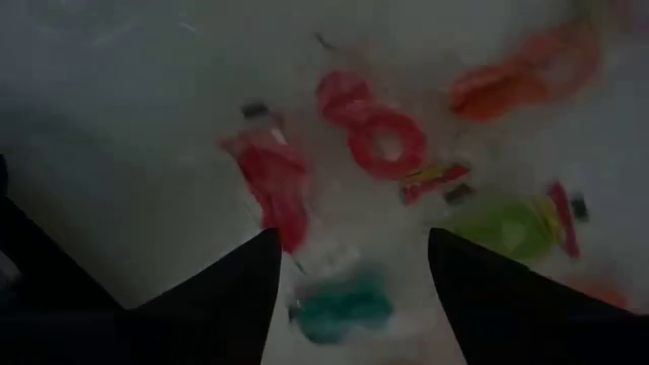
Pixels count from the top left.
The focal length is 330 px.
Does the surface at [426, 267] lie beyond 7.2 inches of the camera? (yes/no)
no
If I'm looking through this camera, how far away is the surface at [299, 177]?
4.8 inches
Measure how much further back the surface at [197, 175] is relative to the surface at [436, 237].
1.1 inches
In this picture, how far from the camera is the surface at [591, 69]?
4.2 inches
